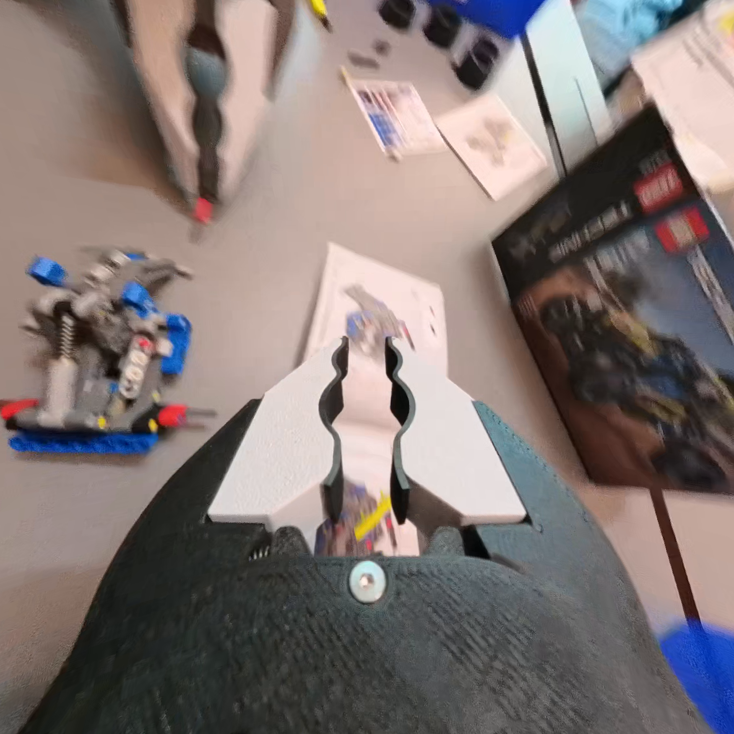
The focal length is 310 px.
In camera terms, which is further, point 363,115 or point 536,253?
point 363,115

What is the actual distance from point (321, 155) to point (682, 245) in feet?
0.871

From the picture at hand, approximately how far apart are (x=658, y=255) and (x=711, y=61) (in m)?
0.234

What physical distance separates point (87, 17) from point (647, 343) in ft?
1.487

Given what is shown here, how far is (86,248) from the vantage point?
180mm

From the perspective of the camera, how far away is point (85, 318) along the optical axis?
125 millimetres

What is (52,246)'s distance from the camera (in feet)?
0.572

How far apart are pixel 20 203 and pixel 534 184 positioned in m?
0.461

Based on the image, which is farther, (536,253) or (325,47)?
(325,47)

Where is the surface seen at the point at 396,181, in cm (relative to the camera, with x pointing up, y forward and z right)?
(17.4, 28.9, 2.7)

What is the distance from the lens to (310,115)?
0.271 metres

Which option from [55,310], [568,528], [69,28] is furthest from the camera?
[69,28]

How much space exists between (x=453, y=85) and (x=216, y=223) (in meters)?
0.345

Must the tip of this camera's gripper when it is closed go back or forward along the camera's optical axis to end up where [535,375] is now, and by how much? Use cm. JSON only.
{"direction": "forward", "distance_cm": 13.7}

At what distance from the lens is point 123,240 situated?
0.620 ft

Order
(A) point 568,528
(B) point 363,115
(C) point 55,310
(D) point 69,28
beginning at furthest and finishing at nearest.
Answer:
(B) point 363,115 > (D) point 69,28 > (C) point 55,310 > (A) point 568,528

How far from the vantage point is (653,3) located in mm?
3112

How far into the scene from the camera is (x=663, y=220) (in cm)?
19.1

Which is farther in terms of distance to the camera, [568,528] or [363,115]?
[363,115]

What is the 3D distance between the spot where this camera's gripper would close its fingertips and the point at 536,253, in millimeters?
205

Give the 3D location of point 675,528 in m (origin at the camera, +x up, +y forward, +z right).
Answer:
(-0.161, 0.307, 0.307)

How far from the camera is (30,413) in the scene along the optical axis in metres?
0.121

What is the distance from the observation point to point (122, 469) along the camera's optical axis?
16.1 cm

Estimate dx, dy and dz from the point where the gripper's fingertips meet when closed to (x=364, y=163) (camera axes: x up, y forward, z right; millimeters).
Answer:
(170, 127, -2)

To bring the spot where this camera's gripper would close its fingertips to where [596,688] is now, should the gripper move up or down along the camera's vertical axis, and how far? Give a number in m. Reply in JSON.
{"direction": "down", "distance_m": 0.056}

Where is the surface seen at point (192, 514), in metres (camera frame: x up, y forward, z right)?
(-0.030, 0.063, -0.036)

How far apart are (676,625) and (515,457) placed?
37.2cm
